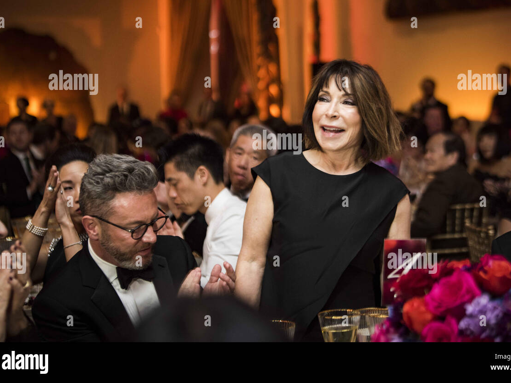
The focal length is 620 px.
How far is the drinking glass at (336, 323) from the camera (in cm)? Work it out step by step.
Edges: (318, 318), (360, 318)
Actual size ≈ 11.1 cm
Apparent size = 360 − 318 = 42 px
Depth = focal length × actual size ÷ apparent size = 620 × 11.1 ÷ 42 = 163.9 cm
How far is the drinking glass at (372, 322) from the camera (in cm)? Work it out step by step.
Edges: (369, 307), (369, 341)
Actual size ≈ 9.2 cm
Apparent size = 341 − 307 = 34 px
Depth = focal length × actual size ÷ apparent size = 620 × 9.2 ÷ 34 = 167.8 cm
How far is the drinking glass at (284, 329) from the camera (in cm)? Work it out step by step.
Edges: (272, 319), (293, 340)
Actual size ≈ 7.5 cm
Apparent size = √((293 − 272)² + (340 − 319)²) = 30 px
Depth = focal length × actual size ÷ apparent size = 620 × 7.5 ÷ 30 = 155.0 cm
